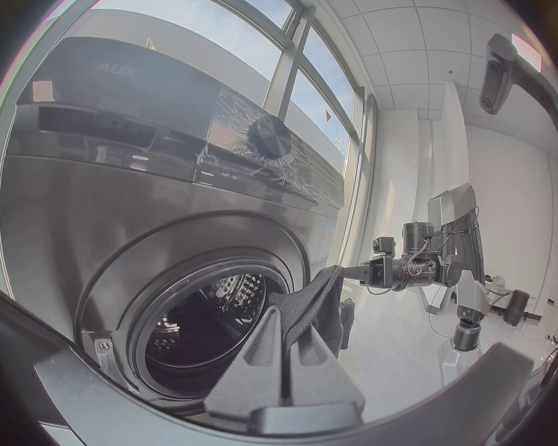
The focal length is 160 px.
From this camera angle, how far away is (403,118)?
5.793ft

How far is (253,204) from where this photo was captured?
0.200m

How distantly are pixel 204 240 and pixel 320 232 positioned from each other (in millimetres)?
264

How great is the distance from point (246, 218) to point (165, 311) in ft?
0.500

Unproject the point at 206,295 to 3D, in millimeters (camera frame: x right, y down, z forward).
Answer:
(-261, 262, 501)

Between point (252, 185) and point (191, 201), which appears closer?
point (191, 201)

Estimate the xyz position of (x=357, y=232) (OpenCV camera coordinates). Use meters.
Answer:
(1.108, 0.129, 2.065)

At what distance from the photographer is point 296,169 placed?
9.47 inches

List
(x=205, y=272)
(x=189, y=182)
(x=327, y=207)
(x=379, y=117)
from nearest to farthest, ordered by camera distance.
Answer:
1. (x=189, y=182)
2. (x=205, y=272)
3. (x=327, y=207)
4. (x=379, y=117)

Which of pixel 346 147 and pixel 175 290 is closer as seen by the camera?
pixel 175 290

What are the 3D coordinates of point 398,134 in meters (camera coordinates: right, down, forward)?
(1.856, -1.387, 1.843)

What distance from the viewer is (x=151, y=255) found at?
12.7 cm

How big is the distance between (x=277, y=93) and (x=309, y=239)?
103.1 cm

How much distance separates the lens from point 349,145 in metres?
1.885

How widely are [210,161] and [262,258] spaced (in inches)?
6.39

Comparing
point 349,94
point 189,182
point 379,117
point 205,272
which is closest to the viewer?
point 189,182

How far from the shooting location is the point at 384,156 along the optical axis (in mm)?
1995

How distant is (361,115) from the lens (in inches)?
72.48

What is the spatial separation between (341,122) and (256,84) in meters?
1.285

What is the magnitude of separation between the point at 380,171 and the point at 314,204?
7.847 ft

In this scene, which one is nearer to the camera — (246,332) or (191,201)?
(191,201)

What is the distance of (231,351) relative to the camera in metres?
0.324

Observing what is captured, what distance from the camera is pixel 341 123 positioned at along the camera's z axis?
164.1cm
